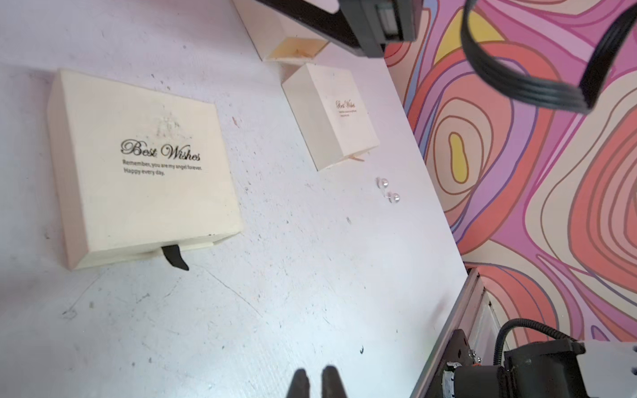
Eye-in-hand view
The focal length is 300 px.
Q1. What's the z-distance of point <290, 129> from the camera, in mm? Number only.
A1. 300

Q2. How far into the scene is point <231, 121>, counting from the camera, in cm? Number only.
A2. 24.5

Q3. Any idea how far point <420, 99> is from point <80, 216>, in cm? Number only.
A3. 61.7

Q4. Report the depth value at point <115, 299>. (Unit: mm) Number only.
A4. 146

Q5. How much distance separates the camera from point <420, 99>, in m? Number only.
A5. 0.624

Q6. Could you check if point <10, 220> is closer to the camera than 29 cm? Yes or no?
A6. Yes

